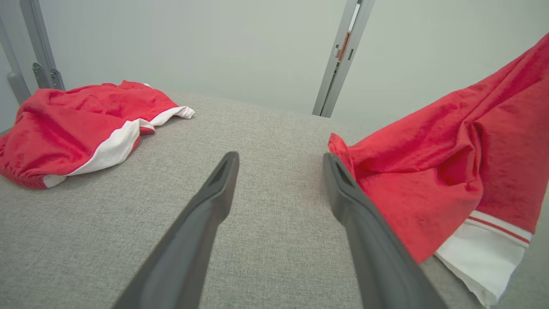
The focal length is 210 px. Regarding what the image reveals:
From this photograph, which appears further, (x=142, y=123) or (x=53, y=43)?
(x=53, y=43)

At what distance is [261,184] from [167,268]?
0.665ft

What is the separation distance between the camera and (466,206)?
0.201 meters

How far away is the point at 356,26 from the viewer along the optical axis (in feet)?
2.125

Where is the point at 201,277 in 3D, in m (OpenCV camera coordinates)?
(-0.023, 0.041, 0.066)

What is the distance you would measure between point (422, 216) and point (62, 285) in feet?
1.032

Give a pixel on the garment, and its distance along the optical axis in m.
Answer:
(429, 171), 0.238 m

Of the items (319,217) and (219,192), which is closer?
(219,192)

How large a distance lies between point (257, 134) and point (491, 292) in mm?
341

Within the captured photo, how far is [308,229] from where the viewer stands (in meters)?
0.220

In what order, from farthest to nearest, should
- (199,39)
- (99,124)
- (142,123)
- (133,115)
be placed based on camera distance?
1. (199,39)
2. (133,115)
3. (142,123)
4. (99,124)

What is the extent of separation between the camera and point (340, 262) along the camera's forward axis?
7.85 inches

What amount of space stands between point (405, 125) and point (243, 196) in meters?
0.209

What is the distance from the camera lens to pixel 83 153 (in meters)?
0.217

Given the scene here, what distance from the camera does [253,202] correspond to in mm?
233

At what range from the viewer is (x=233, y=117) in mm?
383

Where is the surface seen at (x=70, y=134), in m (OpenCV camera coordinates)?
(-0.221, -0.015, 0.218)

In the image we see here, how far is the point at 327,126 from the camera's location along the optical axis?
43.2 centimetres
